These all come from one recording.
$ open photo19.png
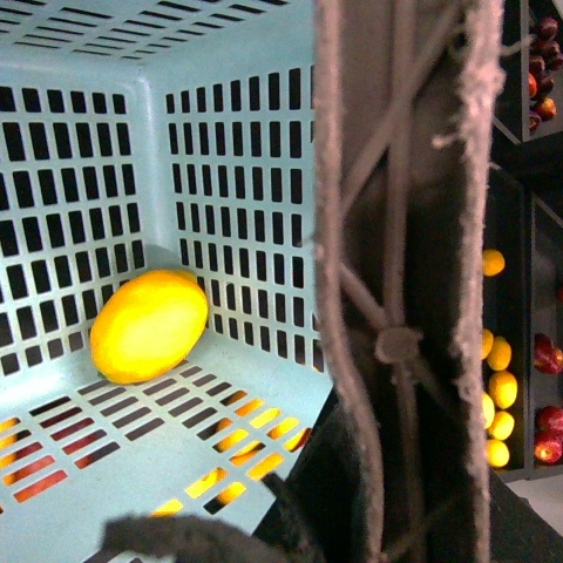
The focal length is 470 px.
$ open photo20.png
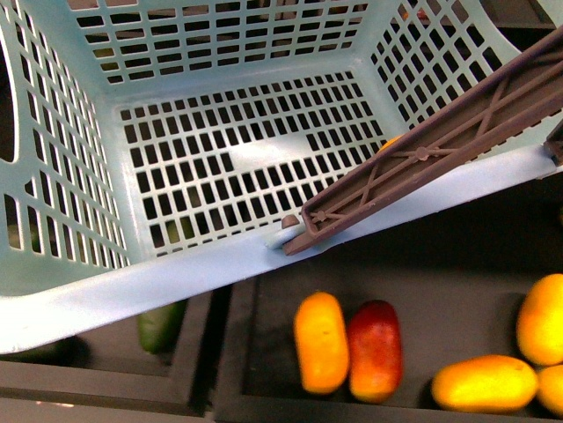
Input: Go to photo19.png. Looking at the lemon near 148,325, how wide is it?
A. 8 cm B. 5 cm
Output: A.
